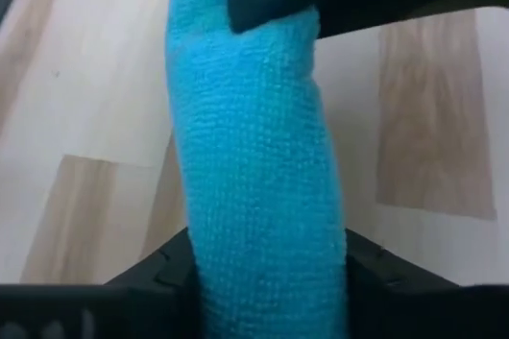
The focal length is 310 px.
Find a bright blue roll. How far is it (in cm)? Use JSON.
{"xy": [261, 183], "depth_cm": 7.7}
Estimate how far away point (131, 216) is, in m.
0.124
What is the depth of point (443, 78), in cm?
14.7
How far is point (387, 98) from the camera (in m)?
0.143
